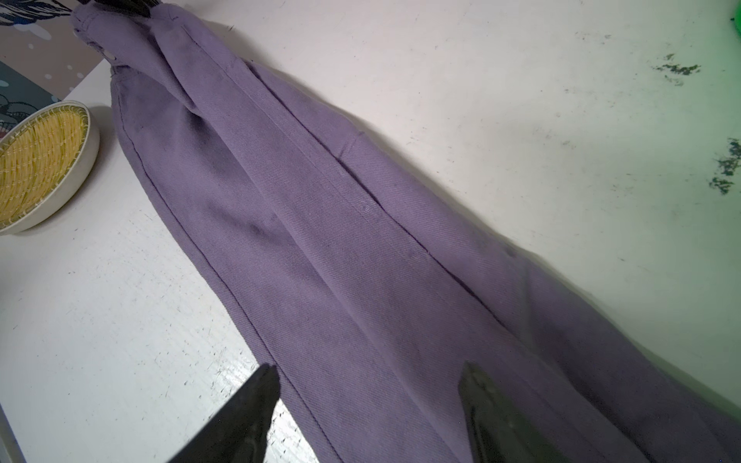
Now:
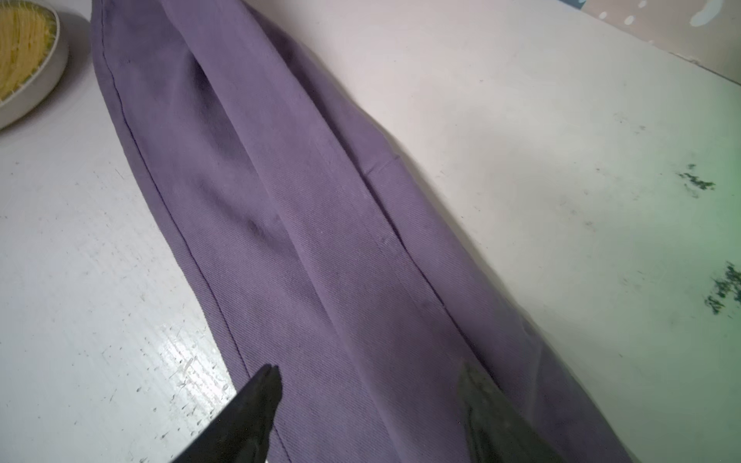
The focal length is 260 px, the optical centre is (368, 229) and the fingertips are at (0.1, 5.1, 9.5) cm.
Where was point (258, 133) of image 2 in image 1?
[247, 145]
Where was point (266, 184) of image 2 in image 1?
[259, 186]
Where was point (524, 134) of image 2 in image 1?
[486, 80]
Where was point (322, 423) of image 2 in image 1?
[337, 381]
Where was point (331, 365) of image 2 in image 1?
[338, 329]
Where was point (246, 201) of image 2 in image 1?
[247, 211]
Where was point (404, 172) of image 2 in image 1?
[369, 144]
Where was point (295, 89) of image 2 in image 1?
[274, 103]
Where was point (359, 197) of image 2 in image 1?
[338, 177]
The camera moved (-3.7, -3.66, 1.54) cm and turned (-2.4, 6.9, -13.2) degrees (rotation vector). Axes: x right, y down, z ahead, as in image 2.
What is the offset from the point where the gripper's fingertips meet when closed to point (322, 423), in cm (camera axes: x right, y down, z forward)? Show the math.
Match in image 1: (337, 381)
Lens distortion: small
With the camera's turn undone = (337, 381) rotated by (2.4, -6.9, 13.2) degrees = (273, 356)
Shift in y = 356 - 423 = -67 px
Pixels from centre = 356 - 229 = 127 px
Depth = (focal length × move down - pixels from centre × move ahead) / shift = (260 × (-3.66) - 127 × 1.54) / (-67) = (-951.6 - 195.58) / (-67) = -1147.18 / (-67) = 17.1 cm
Right of the camera ≈ -3.1 cm
Down from the camera ≈ 11.9 cm
From the fingertips = (right, down, depth) - fingertips = (-3.1, 11.9, 17.1) - (0.1, 5.1, 9.5) = (-3.2, 6.8, 7.6) cm
Would closing now pinch that exact spot? no
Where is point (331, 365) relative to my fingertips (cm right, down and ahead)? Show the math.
Match in image 1: (338, 329)
Lens distortion: small
With the camera's turn undone = (338, 329) rotated by (2.4, -6.9, 13.2) degrees = (285, 306)
Shift in y = 306 - 365 = -59 px
Pixels from centre = 306 - 229 = 77 px
Depth = (focal length × move down - pixels from centre × move ahead) / shift = (260 × (-3.66) - 77 × 1.54) / (-59) = (-951.6 - 118.58) / (-59) = -1070.18 / (-59) = 18.1 cm
Right of the camera ≈ -2.5 cm
Down from the camera ≈ 8.9 cm
From the fingertips = (right, down, depth) - fingertips = (-2.5, 8.9, 18.1) - (0.1, 5.1, 9.5) = (-2.6, 3.8, 8.6) cm
Would closing now pinch that exact spot? no
